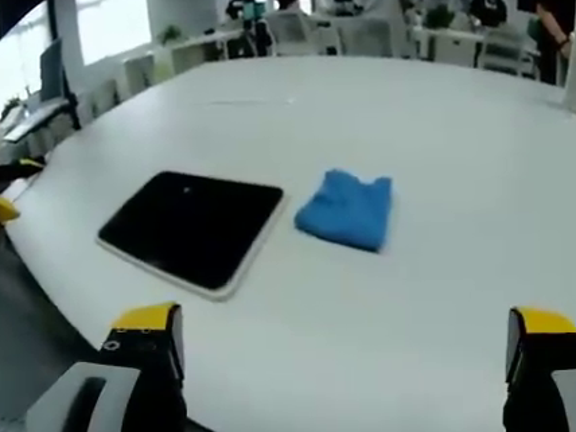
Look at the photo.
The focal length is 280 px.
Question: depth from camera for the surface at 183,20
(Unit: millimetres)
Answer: 4791

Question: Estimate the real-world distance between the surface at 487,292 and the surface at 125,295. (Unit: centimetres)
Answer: 35

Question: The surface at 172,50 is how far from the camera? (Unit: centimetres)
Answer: 325

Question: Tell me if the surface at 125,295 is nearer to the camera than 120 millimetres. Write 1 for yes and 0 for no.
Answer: 0

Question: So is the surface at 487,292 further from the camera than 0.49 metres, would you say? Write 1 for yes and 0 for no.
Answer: 0

